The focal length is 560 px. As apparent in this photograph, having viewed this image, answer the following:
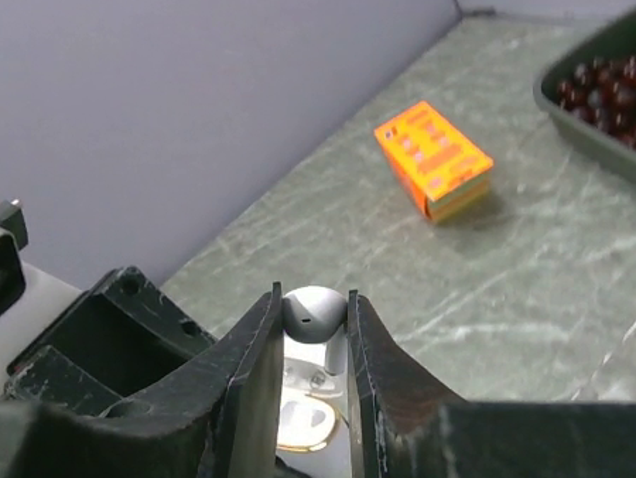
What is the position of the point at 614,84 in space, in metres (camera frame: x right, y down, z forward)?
(0.298, -0.156, 0.547)

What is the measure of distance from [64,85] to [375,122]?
404mm

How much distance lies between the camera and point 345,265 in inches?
24.66

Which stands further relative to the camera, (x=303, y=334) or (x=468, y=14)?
(x=468, y=14)

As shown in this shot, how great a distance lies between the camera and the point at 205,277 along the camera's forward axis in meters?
0.728

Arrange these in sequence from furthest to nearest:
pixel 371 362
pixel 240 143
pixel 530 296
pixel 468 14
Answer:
pixel 468 14 > pixel 240 143 > pixel 530 296 > pixel 371 362

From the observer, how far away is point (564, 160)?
58.2 centimetres

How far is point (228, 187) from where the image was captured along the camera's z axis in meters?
0.803

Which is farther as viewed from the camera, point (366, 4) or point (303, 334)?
point (366, 4)

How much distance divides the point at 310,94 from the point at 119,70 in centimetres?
27.5

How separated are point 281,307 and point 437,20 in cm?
88.6

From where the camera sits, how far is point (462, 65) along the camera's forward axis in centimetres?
79.4

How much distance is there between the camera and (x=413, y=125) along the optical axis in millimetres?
625

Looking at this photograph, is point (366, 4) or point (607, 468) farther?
point (366, 4)

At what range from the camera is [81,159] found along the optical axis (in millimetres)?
679

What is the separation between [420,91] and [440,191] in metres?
0.319

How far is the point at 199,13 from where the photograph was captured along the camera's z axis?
69.6 cm

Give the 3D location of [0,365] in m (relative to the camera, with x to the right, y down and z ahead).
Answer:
(-0.130, 0.052, 0.231)

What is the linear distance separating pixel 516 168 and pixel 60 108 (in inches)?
20.60

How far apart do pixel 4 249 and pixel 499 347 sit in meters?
0.387

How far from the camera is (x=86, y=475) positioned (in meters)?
0.032

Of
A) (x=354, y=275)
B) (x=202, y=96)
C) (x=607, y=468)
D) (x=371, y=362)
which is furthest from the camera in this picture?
(x=202, y=96)

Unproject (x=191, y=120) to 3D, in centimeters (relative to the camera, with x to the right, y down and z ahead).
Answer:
(-16.7, -15.6, 73.9)
